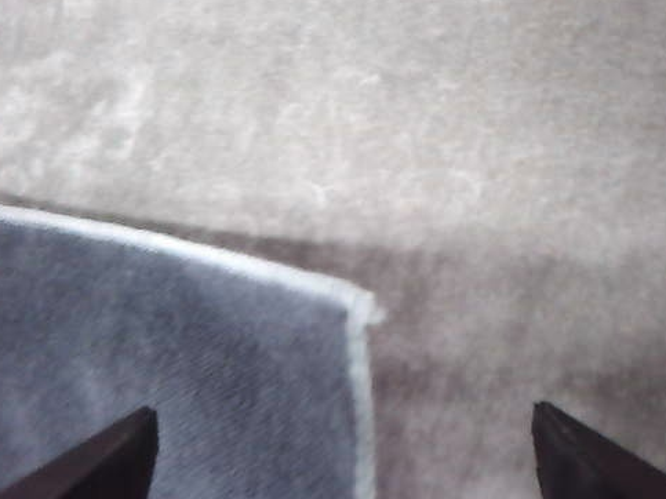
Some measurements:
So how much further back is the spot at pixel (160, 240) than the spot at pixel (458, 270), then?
Depth difference is 49 mm.

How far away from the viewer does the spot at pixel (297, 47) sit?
It's roughly 197 mm from the lens.

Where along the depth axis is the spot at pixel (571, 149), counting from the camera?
About 146 mm from the camera.

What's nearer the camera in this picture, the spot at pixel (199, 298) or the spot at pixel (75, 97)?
Going with the spot at pixel (199, 298).

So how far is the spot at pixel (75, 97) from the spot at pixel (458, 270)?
Roughly 177 mm.

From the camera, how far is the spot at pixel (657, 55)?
It's roughly 141 mm from the lens.

